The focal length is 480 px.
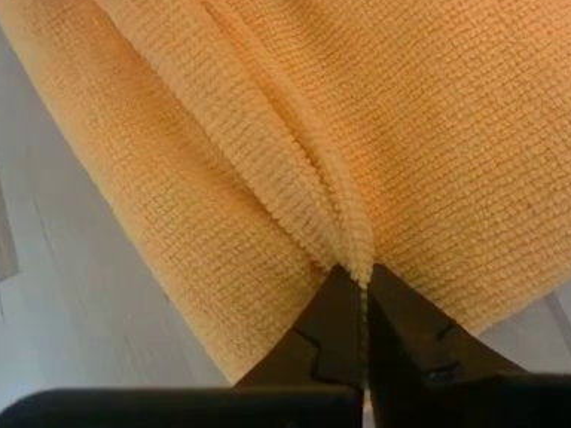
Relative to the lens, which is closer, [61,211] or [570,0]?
[570,0]

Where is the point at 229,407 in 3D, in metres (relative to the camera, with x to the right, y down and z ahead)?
(-0.004, 0.014, 0.035)

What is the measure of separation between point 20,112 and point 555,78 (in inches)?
6.02

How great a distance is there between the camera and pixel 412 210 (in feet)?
0.354

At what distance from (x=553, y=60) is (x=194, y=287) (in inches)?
3.83

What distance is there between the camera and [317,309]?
0.081 meters

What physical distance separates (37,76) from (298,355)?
0.116 meters

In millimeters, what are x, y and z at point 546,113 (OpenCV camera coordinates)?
(57, -22, 103)

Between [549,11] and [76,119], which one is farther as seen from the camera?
[76,119]

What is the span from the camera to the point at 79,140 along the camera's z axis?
129 mm

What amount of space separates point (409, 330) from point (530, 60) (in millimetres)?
72

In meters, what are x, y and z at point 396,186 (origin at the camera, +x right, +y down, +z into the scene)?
(0.026, -0.006, 0.110)

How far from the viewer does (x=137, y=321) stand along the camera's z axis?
0.131 m

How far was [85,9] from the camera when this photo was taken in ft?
0.445

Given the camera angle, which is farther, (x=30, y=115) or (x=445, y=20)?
(x=30, y=115)

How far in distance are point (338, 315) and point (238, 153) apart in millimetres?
52

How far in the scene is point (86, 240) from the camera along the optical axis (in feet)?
0.459

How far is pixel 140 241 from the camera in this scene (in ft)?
0.394

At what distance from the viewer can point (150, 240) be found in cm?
11.8

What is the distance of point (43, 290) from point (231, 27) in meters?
0.092

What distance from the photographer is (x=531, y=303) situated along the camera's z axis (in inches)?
4.16
